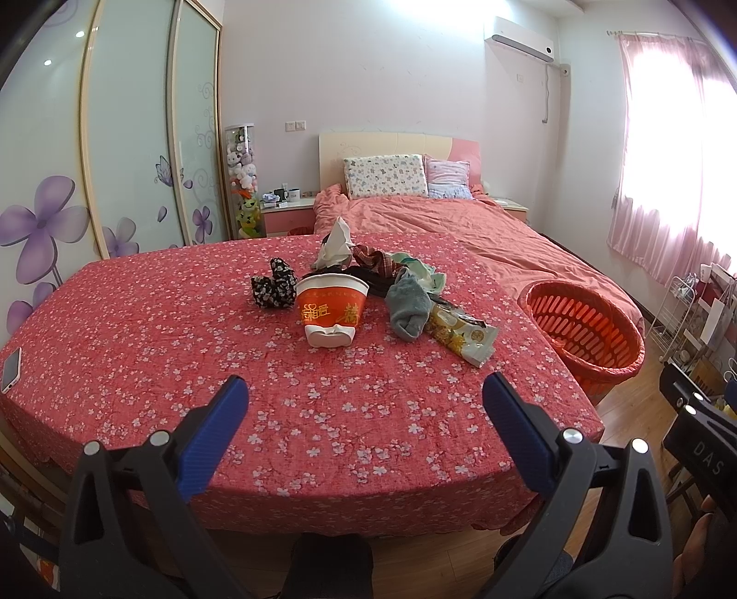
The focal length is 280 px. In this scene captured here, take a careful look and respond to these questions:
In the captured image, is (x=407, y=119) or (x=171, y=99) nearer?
(x=171, y=99)

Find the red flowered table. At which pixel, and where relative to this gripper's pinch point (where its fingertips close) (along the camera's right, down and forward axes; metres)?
[185, 349], offset (-0.238, 0.029, 0.183)

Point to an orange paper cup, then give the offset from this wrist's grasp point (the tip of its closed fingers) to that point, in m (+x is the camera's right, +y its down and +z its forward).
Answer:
(331, 309), offset (-0.041, -0.025, 0.204)

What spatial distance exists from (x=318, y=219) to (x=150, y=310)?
1.45 m

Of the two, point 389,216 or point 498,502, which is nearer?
point 498,502

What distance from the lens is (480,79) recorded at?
1.94m

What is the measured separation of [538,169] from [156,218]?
351.9 cm

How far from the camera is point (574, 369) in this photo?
31.3 cm

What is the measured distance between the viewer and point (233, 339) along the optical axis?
0.34 m

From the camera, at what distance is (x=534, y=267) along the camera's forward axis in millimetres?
1164

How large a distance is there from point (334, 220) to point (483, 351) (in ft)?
4.76

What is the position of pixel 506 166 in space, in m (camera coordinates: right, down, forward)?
(1.465, -1.410, 2.467)

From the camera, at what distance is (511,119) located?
2189mm

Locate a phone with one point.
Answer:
[10, 368]

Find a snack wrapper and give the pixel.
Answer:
[464,335]

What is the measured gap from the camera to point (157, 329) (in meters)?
0.34

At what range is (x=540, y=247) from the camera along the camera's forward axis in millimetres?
1403

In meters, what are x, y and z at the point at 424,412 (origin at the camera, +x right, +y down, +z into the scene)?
(0.055, 0.107, 0.255)

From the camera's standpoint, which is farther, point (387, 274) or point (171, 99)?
point (171, 99)

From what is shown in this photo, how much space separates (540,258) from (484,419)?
1321 millimetres

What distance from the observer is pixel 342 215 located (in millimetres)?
1672

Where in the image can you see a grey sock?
[407, 307]

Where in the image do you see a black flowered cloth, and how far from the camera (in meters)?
(275, 290), 0.384 meters
